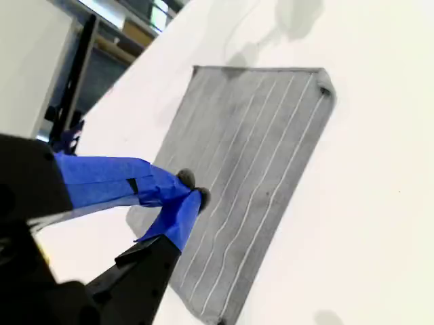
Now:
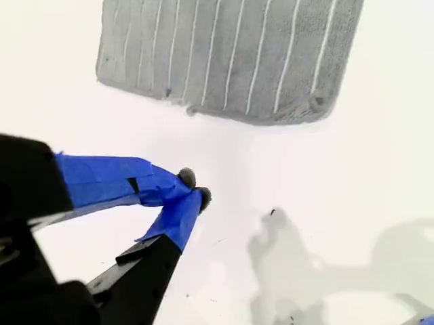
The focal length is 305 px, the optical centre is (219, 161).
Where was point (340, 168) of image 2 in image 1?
[312, 284]
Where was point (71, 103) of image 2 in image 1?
[103, 218]
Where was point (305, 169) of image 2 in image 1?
[285, 284]
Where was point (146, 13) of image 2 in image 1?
[173, 154]
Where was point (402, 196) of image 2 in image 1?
[361, 311]
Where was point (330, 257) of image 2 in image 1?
out of view
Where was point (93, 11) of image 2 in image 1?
[135, 150]
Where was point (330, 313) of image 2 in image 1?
out of view
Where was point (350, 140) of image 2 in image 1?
[318, 260]
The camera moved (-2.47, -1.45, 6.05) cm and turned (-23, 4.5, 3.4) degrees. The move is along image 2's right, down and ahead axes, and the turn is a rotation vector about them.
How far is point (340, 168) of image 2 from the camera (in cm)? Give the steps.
Same point in image 1: (312, 284)
Lens distortion: small
With the camera's turn undone = (312, 284) rotated by (23, -4.5, -3.4) degrees = (284, 150)
Disparity in x = 284 - 340 = -56 px
Pixels from centre = 284 - 219 = 65 px
Depth = (focal length * move right - pixels from centre * move ahead) / disparity = (305 * (-2.47) - 65 * 6.05) / (-56) = (-753.35 - 393.25) / (-56) = -1146.6 / (-56) = 20.5 cm
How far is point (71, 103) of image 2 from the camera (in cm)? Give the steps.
Same point in image 1: (103, 218)
Lens distortion: small
With the camera's turn undone = (103, 218) rotated by (23, -4.5, -3.4) degrees = (74, 102)
Disparity in x = 74 - 71 = 3 px, too small to triangulate
Estimated depth ~ 39.7 cm
